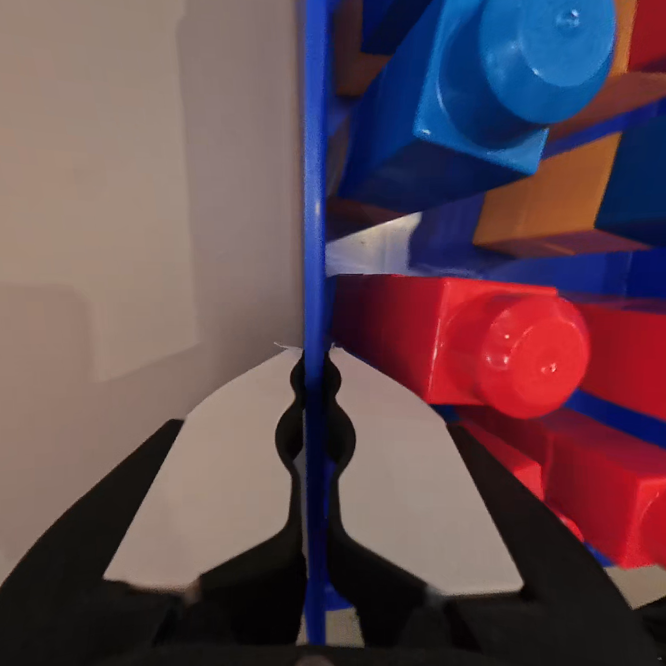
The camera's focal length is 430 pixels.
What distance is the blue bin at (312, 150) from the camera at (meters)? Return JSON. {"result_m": 0.107}
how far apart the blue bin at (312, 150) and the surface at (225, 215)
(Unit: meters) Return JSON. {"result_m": 0.105}
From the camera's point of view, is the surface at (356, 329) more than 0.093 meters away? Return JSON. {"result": true}
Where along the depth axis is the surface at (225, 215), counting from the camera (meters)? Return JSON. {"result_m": 0.202}
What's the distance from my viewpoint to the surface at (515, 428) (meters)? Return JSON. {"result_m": 0.177}
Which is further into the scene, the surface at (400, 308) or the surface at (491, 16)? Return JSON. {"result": "surface at (400, 308)"}
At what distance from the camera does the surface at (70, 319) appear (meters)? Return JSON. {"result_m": 0.191}
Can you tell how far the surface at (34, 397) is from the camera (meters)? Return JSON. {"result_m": 0.191}
